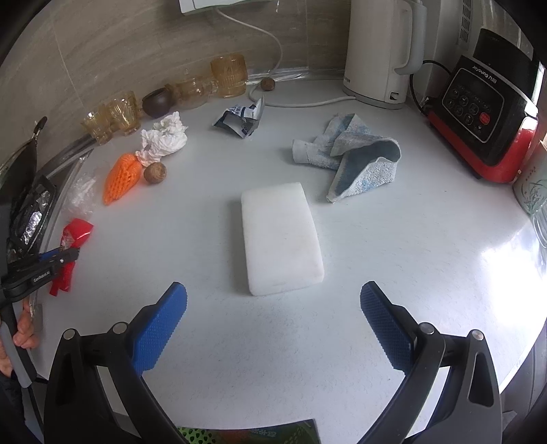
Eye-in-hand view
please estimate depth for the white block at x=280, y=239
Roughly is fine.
I'd estimate 7 in.
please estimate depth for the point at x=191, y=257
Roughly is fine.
I'd estimate 8 in.
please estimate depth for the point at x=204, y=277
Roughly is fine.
I'd estimate 7 in.
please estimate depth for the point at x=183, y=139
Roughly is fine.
I'd estimate 11 in.
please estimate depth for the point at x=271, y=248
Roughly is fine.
I'd estimate 7 in.
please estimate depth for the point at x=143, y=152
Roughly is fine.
I'd estimate 10 in.
